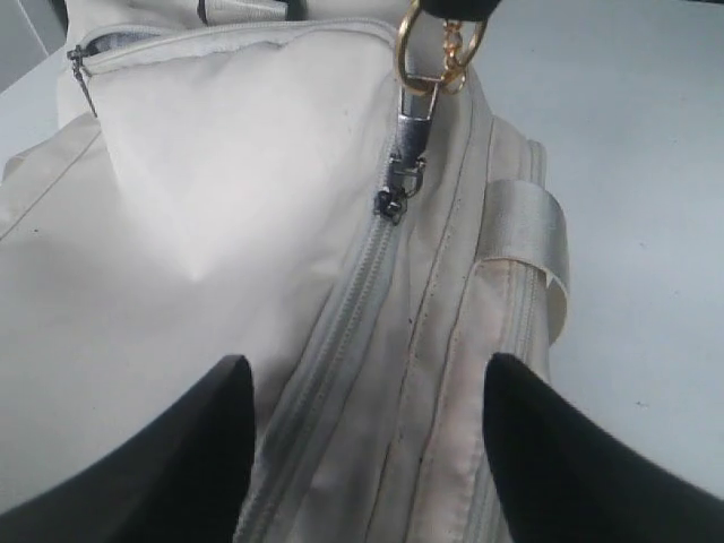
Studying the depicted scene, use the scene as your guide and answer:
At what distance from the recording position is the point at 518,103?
501 millimetres

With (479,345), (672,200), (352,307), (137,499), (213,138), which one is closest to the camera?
(137,499)

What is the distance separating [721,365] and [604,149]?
0.192 metres

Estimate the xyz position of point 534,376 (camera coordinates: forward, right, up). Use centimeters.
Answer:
(10.4, 3.2, -2.4)

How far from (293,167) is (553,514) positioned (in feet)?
0.533

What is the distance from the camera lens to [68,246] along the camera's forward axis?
27.8 cm

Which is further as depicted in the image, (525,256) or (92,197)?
(92,197)

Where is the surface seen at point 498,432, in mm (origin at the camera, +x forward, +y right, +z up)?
(108, 27, -36)

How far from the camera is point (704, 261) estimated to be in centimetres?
36.1

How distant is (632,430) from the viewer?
301 millimetres

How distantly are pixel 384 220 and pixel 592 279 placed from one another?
0.242 m

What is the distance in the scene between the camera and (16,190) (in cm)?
29.6

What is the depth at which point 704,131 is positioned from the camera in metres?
0.444

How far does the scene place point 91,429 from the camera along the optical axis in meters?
0.211

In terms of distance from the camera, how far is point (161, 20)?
274mm

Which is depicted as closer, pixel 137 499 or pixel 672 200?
pixel 137 499

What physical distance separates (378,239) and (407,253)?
0.067 feet
